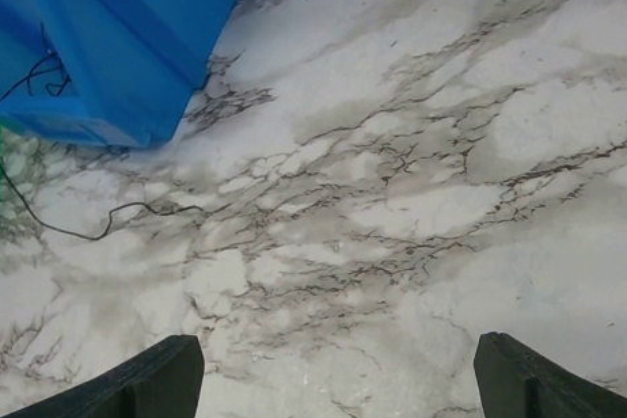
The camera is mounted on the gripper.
(1) The blue bin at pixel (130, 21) sideways from the fingers: how far? Answer in cm. Answer in JSON. Positive means right.
Solution: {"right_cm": -12.6}
(2) What is the remaining forward travel for the fingers to reach the blue bin? Answer in cm. Answer in JSON.
Solution: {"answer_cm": 23.5}
